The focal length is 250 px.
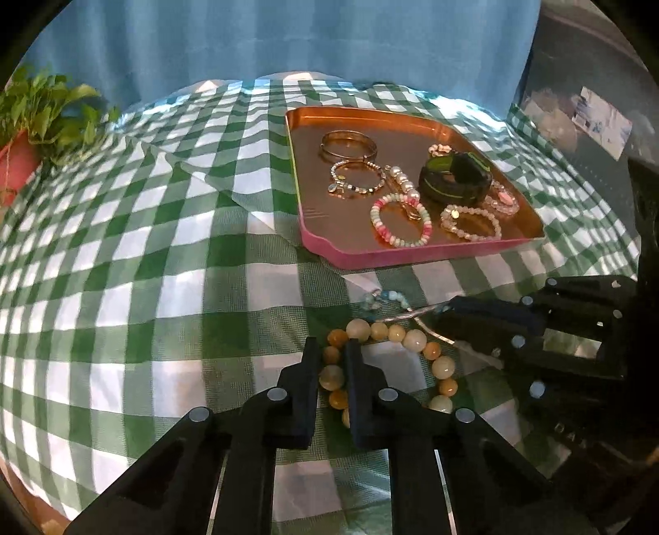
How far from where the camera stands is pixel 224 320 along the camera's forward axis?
13.0 cm

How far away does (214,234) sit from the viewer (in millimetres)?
162

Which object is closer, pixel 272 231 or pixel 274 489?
pixel 274 489

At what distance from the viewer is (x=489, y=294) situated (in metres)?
0.16

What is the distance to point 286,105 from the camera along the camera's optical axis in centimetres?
30.9

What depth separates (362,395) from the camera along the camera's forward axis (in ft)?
0.26

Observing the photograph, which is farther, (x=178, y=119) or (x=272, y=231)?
(x=178, y=119)

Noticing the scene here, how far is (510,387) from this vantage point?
121mm

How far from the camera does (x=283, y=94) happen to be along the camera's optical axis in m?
0.36

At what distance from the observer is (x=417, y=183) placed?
22.8 centimetres

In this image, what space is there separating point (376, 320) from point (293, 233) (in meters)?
0.08

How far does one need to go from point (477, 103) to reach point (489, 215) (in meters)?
0.48

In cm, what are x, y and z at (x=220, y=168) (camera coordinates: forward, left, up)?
(20.7, 10.4, 10.4)

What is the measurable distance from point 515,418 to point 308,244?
17.7 centimetres

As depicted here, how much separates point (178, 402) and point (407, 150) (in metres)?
0.32

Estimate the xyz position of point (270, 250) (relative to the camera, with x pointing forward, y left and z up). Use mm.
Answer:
(159, 38, 18)

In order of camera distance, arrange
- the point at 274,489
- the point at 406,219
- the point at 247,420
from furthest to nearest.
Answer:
the point at 406,219 → the point at 274,489 → the point at 247,420

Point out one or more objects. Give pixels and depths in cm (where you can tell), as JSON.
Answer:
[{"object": "pink-and-white bead bracelet", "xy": [402, 222]}, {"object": "charm bracelet", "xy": [354, 180]}, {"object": "green-check tablecloth", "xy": [123, 255], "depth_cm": 14.7}, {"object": "pink-rimmed tray", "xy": [363, 257], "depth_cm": 15.1}, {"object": "yellow bead bracelet", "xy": [416, 339]}, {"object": "pearl strand", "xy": [402, 179]}]
